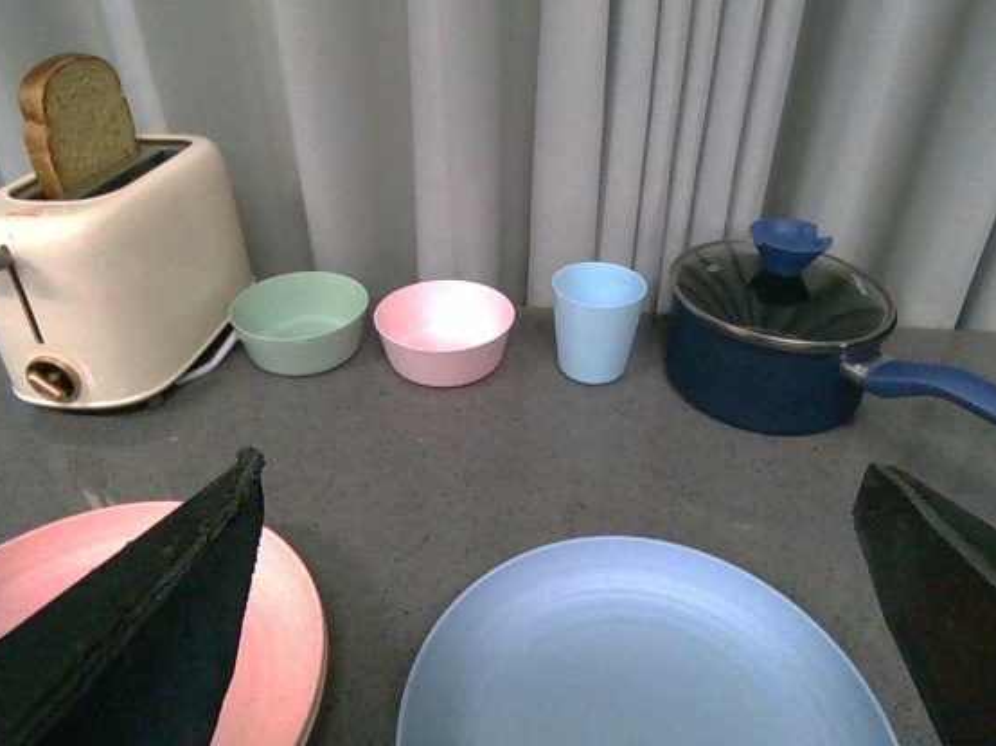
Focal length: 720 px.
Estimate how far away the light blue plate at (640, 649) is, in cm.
36.4
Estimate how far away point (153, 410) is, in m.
0.555
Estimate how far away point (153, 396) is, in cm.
55.2
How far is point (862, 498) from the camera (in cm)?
10.0
